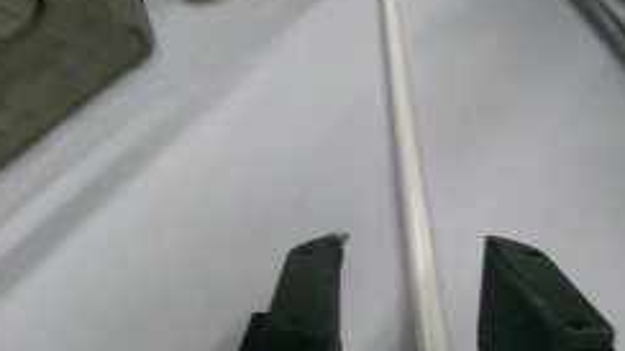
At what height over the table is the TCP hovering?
2.8 cm.
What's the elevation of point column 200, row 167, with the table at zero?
0.0 cm.
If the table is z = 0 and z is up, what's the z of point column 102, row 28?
2.0 cm.
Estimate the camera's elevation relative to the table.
12.7 cm.
